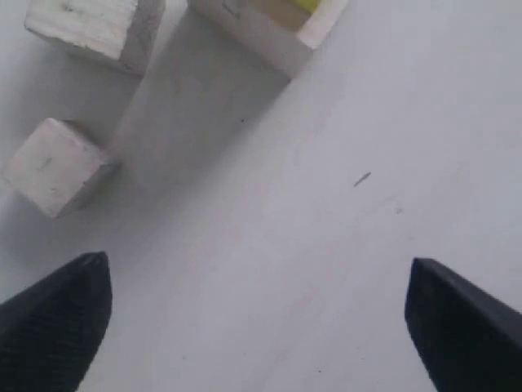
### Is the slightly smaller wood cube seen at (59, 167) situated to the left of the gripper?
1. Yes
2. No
1

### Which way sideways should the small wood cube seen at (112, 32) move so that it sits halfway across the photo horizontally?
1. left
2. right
2

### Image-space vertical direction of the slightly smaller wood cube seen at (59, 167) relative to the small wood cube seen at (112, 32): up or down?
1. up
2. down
2

